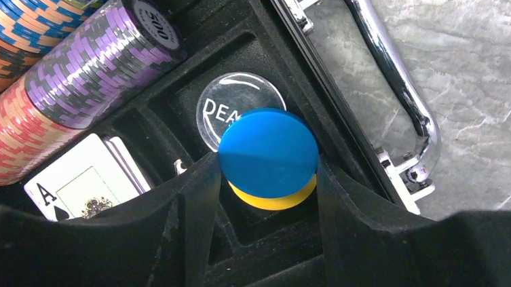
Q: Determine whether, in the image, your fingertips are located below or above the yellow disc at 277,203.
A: Above.
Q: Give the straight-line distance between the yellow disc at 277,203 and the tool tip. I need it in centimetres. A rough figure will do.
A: About 3 cm.
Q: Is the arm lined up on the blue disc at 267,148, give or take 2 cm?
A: Yes.
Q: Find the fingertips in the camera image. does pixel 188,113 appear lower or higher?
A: Higher.
